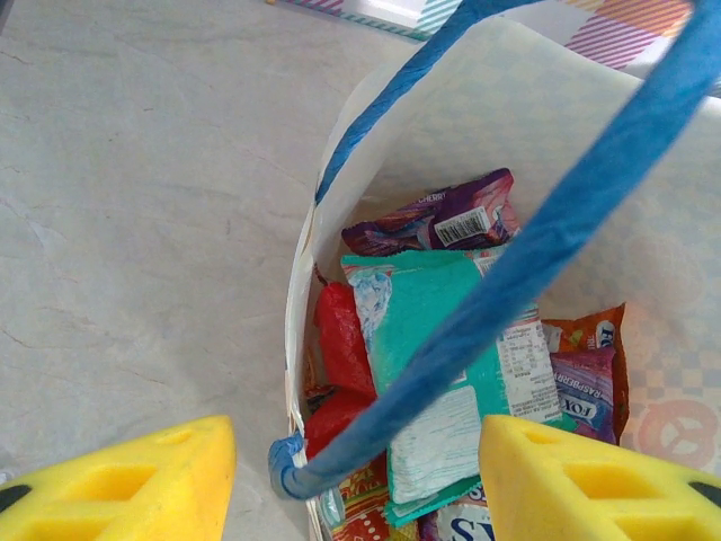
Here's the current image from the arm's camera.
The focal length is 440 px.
If the image were flipped horizontally, which would be further left, the red-orange packet at 594,331 or the teal packet at 407,292?
The red-orange packet.
Without any mirroring error, which side of the gripper does the purple packet at 464,216 show up on in the camera image, right or left?
Right.
Sorting the red-orange packet at 594,331 and the teal packet at 407,292 by pixel x in descending order, which comes first, the teal packet at 407,292 or the red-orange packet at 594,331?
The red-orange packet.
Sorting by position in the frame with the lowest in the image listed first, which of the purple packet at 464,216 or the red-orange packet at 594,331 comes first?
The red-orange packet.
